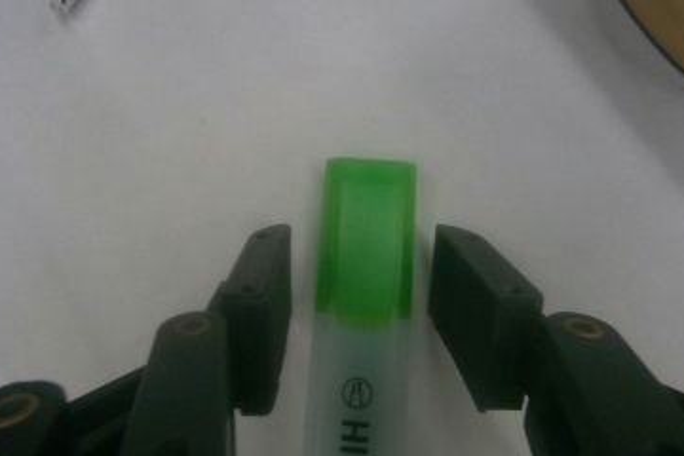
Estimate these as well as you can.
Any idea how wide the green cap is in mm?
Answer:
23 mm.
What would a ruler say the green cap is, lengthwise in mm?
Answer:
41 mm.
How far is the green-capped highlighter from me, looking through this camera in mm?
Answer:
100 mm.
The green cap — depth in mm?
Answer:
104 mm.
